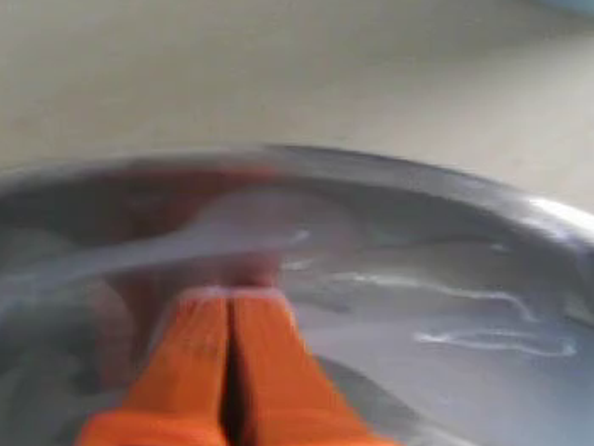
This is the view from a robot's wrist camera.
1. How far does the camera sit from pixel (48,256)? Give it in centimetres. Round it.
12 cm
2. Range to pixel (318,107)? Give it in centimetres. Round it.
13 cm
3. From the camera's point of view, which is nearer: pixel (172,161) or pixel (177,411)?
pixel (177,411)
4. Report the depth value at pixel (555,329). Give it in centimetres. Round it.
13 cm
5. Does pixel (19,285) lie beyond 8.2 cm of the camera?
yep
6. depth from camera for pixel (418,11)
Give it in centimetres. Round it.
13 cm
